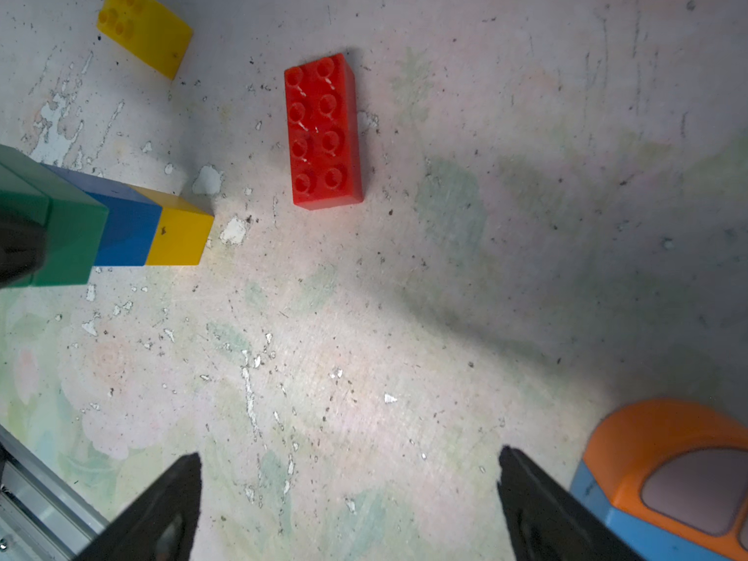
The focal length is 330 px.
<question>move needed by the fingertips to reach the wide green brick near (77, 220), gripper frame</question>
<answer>left: 0.097 m, up: 0.051 m, forward: 0.053 m</answer>
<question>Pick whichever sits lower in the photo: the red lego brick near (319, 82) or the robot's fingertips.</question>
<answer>the robot's fingertips</answer>
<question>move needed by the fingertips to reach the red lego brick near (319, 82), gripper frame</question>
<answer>left: 0.012 m, up: 0.094 m, forward: 0.121 m</answer>
